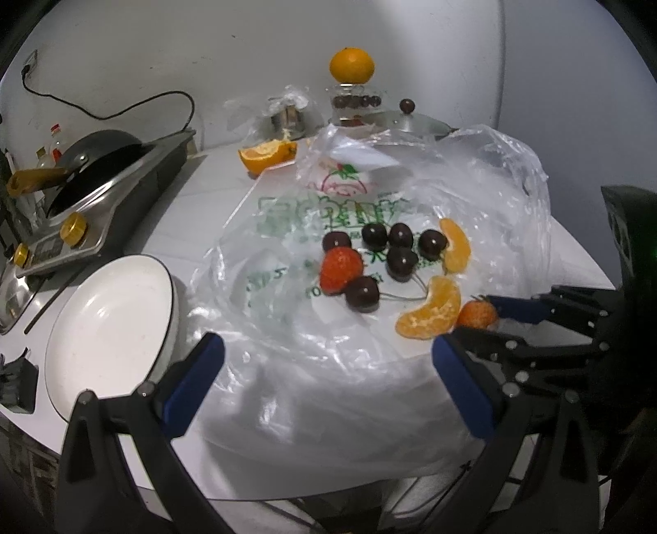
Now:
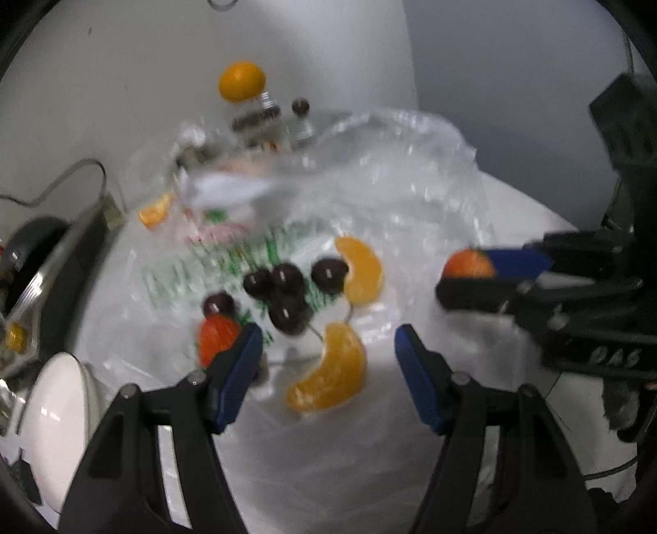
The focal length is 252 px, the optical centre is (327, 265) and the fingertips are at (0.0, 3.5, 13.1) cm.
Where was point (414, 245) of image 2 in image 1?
[495, 238]
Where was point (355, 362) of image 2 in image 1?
[458, 304]
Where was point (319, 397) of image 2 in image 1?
[432, 321]
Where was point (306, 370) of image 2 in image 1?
[413, 305]
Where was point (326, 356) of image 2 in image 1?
[432, 297]
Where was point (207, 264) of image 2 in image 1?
[318, 211]
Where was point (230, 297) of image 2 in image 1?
[350, 240]
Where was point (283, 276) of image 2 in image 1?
[400, 234]
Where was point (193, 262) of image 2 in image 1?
[306, 205]
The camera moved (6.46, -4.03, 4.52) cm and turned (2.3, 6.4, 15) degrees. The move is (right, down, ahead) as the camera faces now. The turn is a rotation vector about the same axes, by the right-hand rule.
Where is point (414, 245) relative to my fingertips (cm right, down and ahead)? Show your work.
Match in image 1: (495, 238)
Lens distortion: too large to triangulate
Depth ≈ 19.2 cm
Right of the camera ≈ 6.9 cm
Down from the camera ≈ -1.6 cm
Offset = (right, down, depth) - fingertips = (6.9, -1.6, 19.2) - (0.0, 3.5, 13.1) = (6.9, -5.1, 6.1) cm
Between the fingers? no
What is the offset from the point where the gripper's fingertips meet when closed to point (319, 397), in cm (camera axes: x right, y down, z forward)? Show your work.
Match in image 1: (432, 321)
Lens distortion: too large to triangulate
Depth ≈ 11.7 cm
Right of the camera ≈ -0.4 cm
Down from the camera ≈ 6.8 cm
Offset = (right, down, depth) - fingertips = (-0.4, 6.8, 11.7) - (0.0, 3.5, 13.1) = (-0.4, 3.3, -1.4) cm
Between the fingers? no
